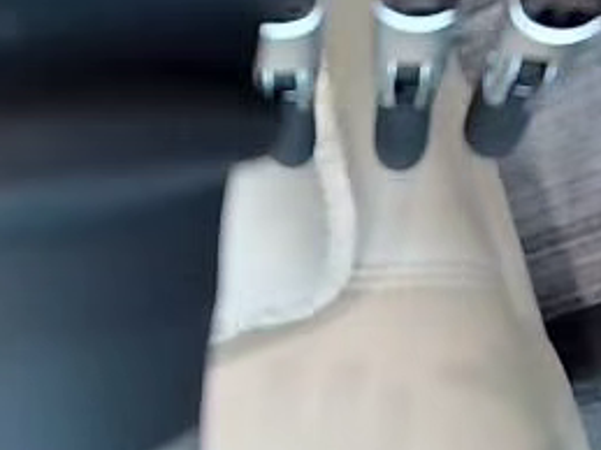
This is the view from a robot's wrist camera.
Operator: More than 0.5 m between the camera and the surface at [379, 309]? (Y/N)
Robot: N
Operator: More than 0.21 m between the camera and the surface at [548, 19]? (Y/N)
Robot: N
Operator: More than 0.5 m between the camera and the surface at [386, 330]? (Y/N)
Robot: N
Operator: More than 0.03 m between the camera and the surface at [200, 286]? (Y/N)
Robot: Y
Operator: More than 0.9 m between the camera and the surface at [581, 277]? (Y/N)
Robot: N
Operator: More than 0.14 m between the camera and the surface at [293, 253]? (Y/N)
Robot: Y
